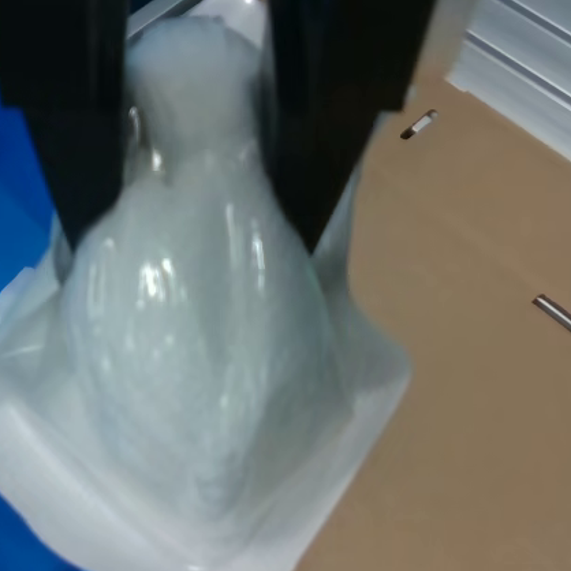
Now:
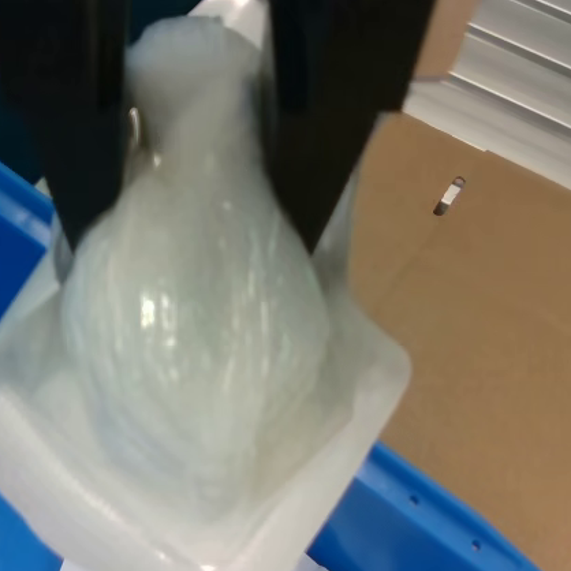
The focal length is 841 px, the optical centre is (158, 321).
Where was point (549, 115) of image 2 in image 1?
[537, 72]
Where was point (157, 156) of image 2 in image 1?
moved
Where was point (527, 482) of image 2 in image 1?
[412, 367]
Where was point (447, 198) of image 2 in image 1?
[417, 126]
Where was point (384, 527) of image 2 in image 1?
hidden
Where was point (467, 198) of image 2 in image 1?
[435, 131]
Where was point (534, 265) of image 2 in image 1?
[479, 195]
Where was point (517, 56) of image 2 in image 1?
[522, 18]
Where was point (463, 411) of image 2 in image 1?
[373, 302]
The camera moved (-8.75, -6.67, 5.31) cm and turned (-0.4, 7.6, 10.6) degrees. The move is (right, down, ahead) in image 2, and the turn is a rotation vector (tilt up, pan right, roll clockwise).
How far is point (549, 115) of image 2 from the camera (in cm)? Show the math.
In image 1: (537, 72)
Lens distortion: small
Without the rotation = (537, 72) rotated by (0.4, -7.6, -10.6) degrees = (361, 24)
Parallax in x = 361 − 549 = -188 px
Pixels from centre = 361 − 158 = 203 px
Depth = (focal length × move right − pixels from centre × move ahead) ÷ parallax = (841 × (-8.75) − 203 × 5.31) ÷ (-188) = (-7358.75 − 1077.93) ÷ (-188) = -8436.68 ÷ (-188) = 44.9 cm
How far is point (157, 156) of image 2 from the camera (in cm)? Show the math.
In image 1: it moved, so can't triangulate
Depth by eye ≈ 10.5 cm
